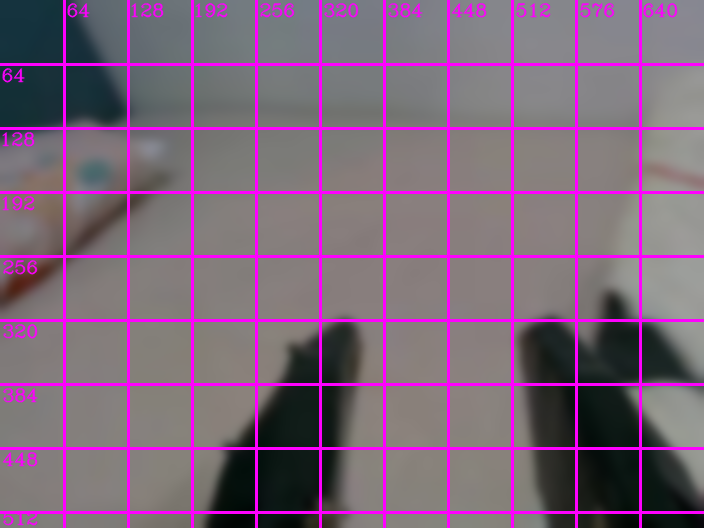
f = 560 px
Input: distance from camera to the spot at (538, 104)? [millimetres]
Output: 889 mm
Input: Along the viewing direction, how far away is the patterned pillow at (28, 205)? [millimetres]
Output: 873 mm
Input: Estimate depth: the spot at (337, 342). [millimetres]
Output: 93 mm
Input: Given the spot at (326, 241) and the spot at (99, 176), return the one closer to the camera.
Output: The spot at (326, 241)
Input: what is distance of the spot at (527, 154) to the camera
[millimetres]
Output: 834 mm
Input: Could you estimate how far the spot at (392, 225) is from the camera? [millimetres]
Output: 786 mm
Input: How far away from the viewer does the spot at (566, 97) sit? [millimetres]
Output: 861 mm
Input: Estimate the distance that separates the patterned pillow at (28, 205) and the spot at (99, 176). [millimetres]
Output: 108 mm
